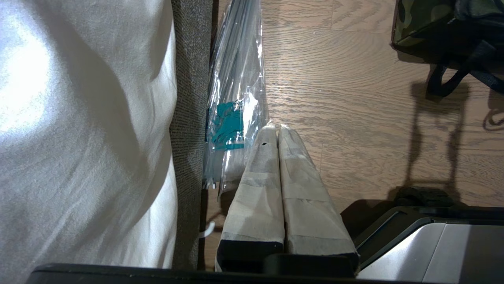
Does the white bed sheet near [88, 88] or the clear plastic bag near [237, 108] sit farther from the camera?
The clear plastic bag
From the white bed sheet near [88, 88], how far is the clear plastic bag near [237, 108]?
About 14.8 in
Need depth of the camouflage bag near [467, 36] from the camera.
About 17.2 in
